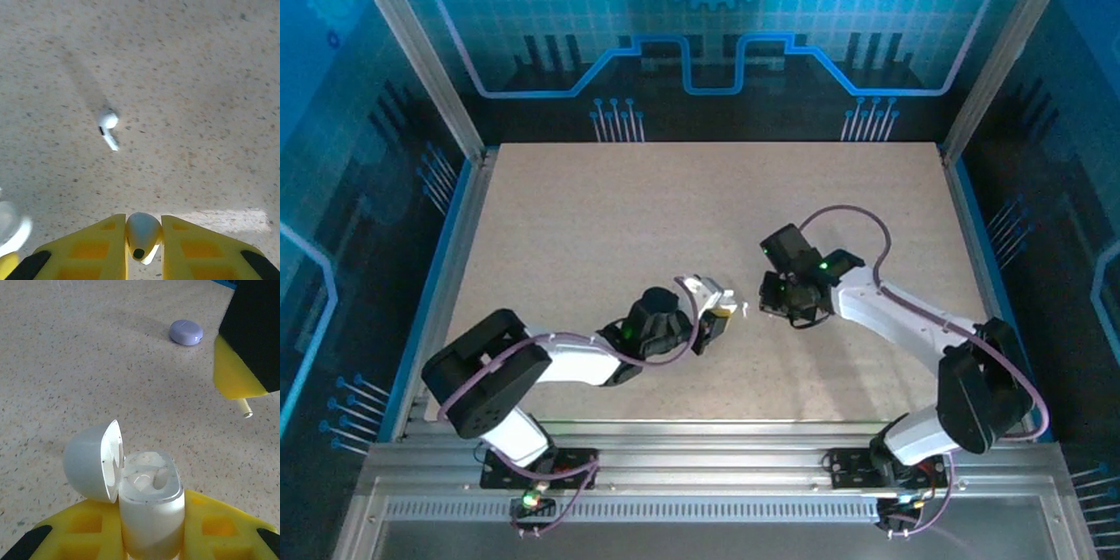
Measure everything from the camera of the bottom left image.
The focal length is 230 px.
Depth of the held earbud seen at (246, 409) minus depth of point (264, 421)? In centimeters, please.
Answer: -11.9
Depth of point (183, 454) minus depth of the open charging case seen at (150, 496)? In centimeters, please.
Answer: 14.8
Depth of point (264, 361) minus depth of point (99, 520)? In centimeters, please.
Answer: 2.0
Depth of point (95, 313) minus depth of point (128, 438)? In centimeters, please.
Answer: 14.8
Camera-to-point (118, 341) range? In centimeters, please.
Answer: 32.0
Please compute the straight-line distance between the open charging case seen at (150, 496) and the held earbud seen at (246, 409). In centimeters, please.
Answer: 9.4
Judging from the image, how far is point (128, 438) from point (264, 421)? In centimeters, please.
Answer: 15.5
